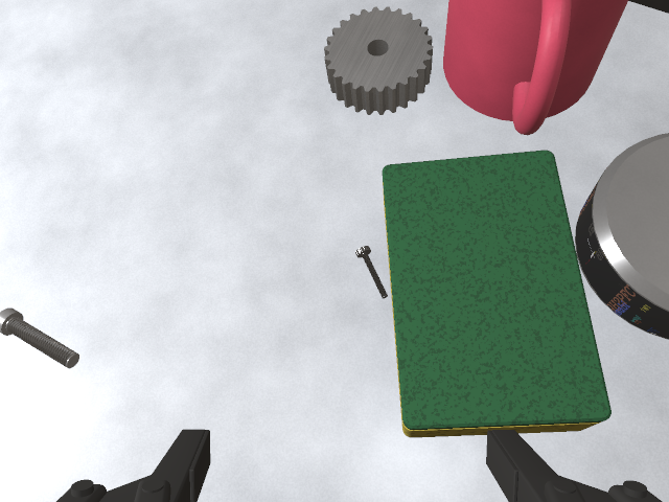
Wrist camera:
direct distance the bolt at (373, 273)–the mug at (508, 50) ... 4.5 inches
direct distance the gear at (382, 73)–the sponge at (488, 299) ... 5.2 inches
direct distance pixel (592, 231)–pixel (455, 388) ... 3.5 inches
